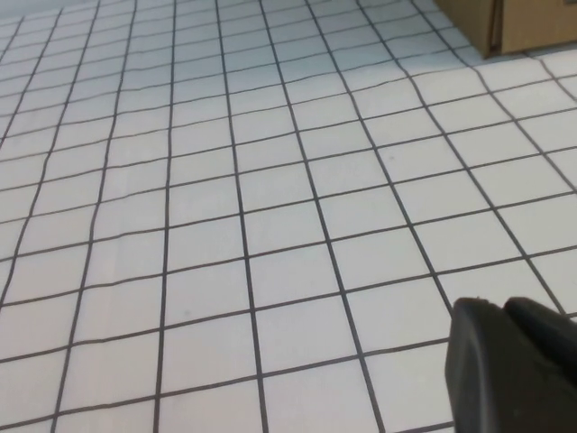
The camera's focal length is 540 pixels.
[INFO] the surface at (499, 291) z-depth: 10.6 in.
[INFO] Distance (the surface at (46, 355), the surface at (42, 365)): 0.2 in.
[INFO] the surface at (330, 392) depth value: 9.5 in.
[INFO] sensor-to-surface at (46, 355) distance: 11.0 in.
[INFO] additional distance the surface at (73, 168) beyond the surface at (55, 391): 5.6 in.
